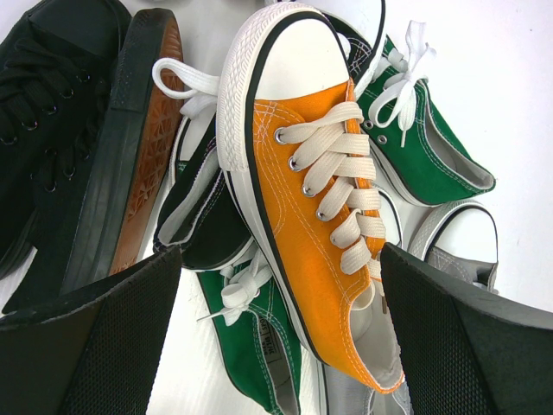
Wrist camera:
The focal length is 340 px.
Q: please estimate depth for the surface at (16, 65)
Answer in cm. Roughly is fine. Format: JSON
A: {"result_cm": 23}
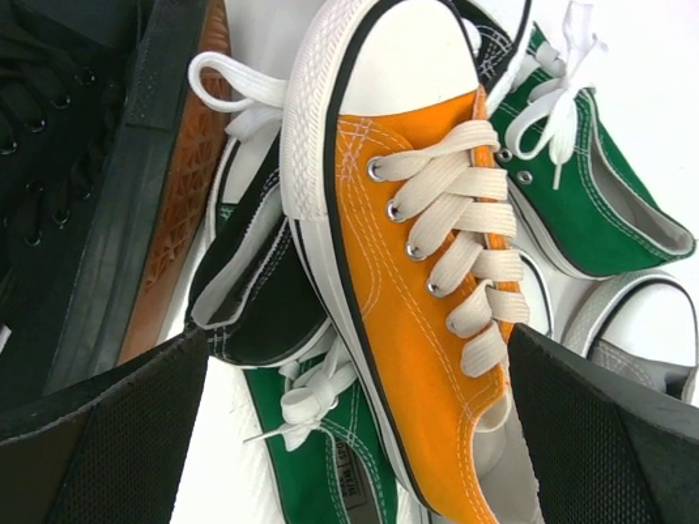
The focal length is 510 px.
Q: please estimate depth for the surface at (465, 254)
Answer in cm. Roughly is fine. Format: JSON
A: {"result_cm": 19}
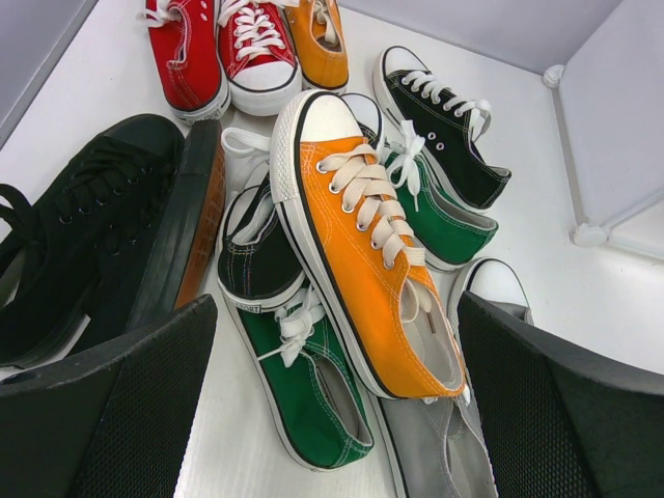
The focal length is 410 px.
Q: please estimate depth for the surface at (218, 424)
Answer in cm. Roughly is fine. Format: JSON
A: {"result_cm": 32}
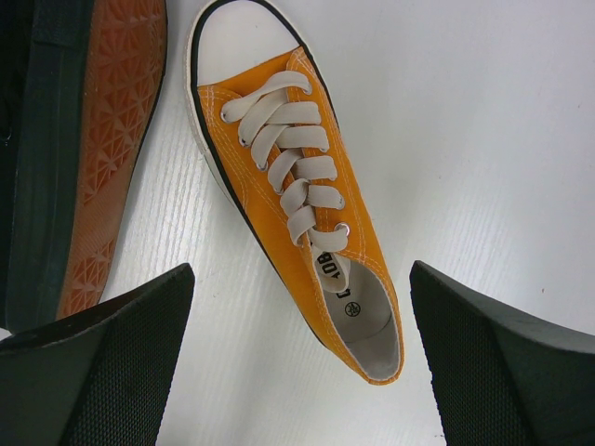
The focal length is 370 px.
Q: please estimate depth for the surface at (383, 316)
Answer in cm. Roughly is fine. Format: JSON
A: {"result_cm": 24}
